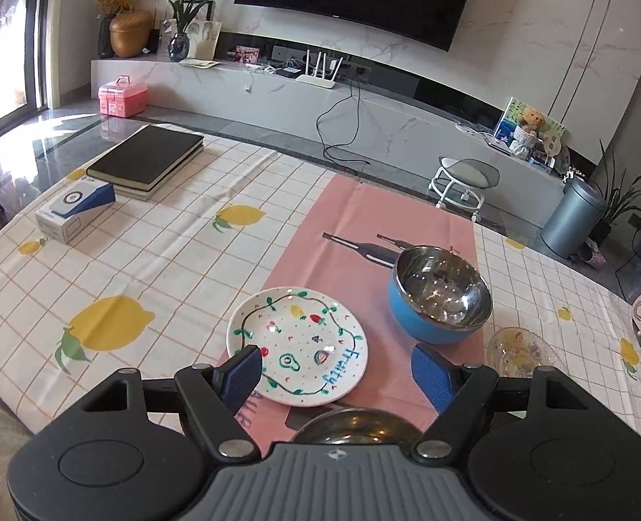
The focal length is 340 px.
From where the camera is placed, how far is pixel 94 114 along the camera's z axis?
1.576m

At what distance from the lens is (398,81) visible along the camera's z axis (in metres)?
1.616

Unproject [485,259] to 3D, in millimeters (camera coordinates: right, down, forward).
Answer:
(283, -4, 531)

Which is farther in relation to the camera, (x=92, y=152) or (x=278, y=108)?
(x=278, y=108)

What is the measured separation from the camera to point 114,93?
148.3cm

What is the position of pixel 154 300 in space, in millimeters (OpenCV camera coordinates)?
(-181, 42, 334)

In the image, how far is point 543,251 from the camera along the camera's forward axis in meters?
1.427

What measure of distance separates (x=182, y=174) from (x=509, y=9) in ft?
5.756

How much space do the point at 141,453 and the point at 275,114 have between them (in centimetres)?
178.5

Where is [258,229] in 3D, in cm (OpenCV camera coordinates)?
(-8.6, -4.2, 45.7)

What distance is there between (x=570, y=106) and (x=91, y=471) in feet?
7.010

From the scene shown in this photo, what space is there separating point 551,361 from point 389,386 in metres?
0.259

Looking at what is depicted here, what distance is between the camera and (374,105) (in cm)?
150.1

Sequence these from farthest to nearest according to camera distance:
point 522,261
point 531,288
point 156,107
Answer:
point 156,107
point 522,261
point 531,288

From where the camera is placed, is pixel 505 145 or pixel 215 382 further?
pixel 505 145

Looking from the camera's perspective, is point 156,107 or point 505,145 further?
point 156,107

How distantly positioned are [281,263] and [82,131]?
177.7 cm

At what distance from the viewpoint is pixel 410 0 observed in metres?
1.222

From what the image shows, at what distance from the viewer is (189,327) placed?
32.2 centimetres

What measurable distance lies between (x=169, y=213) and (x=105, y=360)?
0.786ft

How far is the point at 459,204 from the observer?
140.4 centimetres

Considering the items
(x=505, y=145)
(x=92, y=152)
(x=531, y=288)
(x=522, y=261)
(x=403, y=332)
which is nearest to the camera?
(x=403, y=332)

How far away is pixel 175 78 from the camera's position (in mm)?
1596
